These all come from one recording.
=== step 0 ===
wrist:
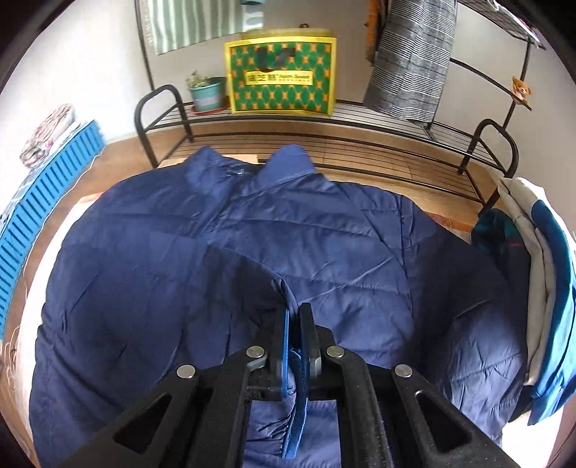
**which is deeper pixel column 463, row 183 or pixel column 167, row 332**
Pixel column 463, row 183

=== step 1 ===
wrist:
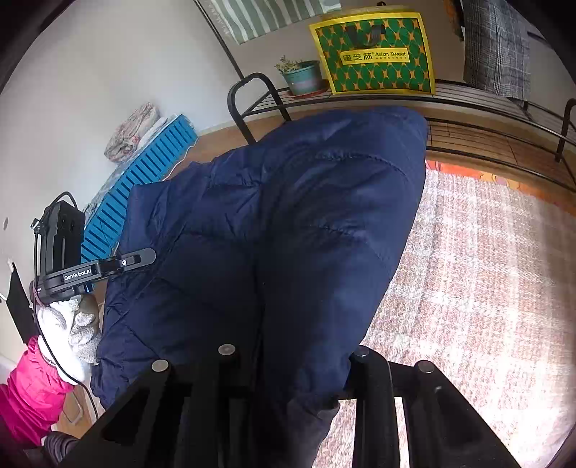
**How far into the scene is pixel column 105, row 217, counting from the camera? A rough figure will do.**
1.19m

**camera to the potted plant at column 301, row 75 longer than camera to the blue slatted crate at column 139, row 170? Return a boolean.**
False

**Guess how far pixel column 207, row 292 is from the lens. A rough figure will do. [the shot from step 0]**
0.19m

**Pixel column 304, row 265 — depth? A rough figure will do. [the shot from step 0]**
0.20m

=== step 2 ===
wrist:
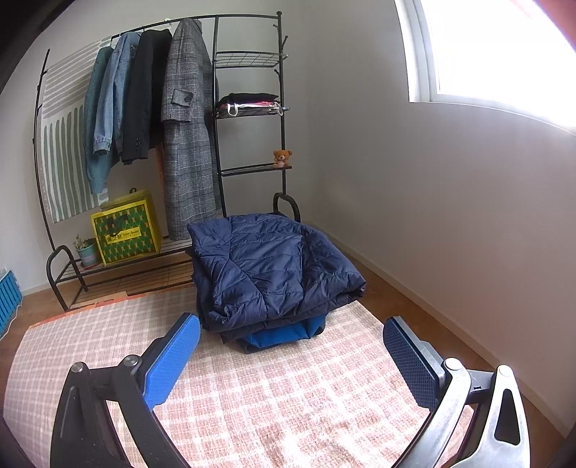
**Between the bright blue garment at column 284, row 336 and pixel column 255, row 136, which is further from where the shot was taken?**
Pixel column 255, row 136

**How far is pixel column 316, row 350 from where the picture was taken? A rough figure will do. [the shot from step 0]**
0.07m

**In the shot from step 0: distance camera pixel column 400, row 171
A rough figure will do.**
0.78m

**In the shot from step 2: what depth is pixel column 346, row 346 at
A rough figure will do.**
0.40m

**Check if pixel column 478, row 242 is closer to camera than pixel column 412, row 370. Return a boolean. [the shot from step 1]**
False

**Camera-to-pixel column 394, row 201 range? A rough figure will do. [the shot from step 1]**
0.12m

